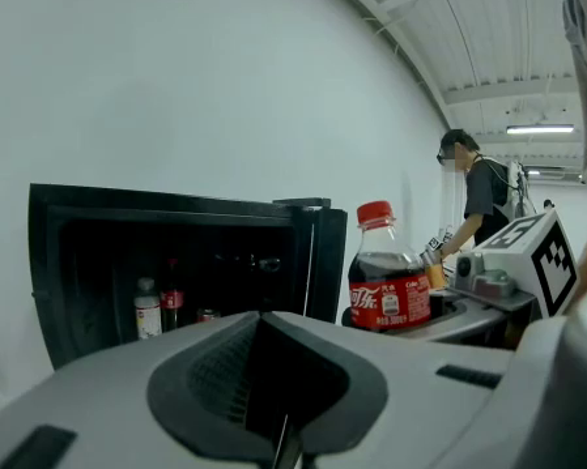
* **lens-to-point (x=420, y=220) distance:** 204 cm
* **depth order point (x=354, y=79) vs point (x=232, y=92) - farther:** Point (x=354, y=79)
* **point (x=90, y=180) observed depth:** 33 cm
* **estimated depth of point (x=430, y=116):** 232 cm
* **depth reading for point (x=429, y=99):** 233 cm
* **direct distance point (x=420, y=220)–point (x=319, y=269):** 221 cm
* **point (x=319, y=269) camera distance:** 31 cm
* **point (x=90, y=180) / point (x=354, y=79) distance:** 149 cm
